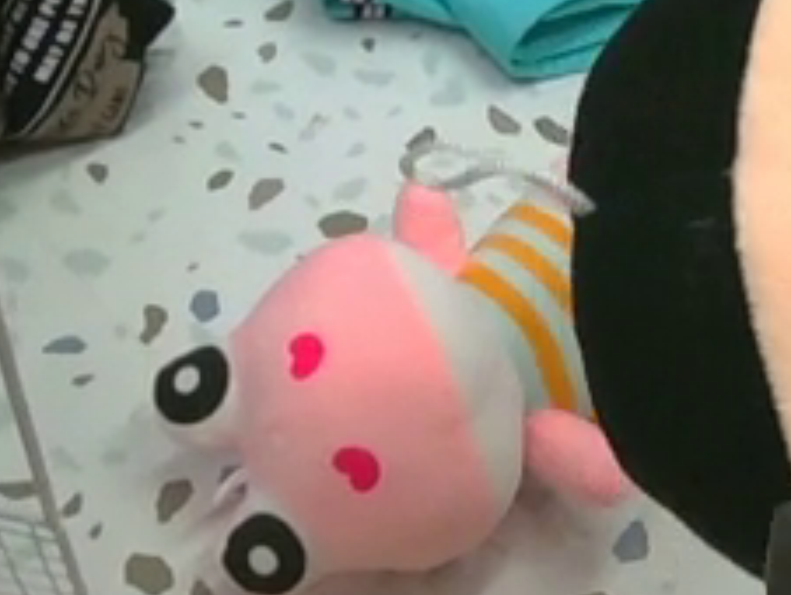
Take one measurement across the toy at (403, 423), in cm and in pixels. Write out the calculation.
True size ≈ 11.2 cm
Opposite edges: (336, 244), (454, 558)
Apparent size = √((454 − 336)² + (558 − 244)²) = 335 px
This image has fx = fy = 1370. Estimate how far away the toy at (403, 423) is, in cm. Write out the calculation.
Depth = focal length × true size / apparent size = 1370 × 11.2 / 335 = 45.8 cm
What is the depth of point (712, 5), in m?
0.204
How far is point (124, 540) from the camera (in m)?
0.483
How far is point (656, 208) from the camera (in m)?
0.204
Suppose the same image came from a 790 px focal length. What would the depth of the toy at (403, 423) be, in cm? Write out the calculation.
Depth = focal length × true size / apparent size = 790 × 11.2 / 335 = 26.4 cm
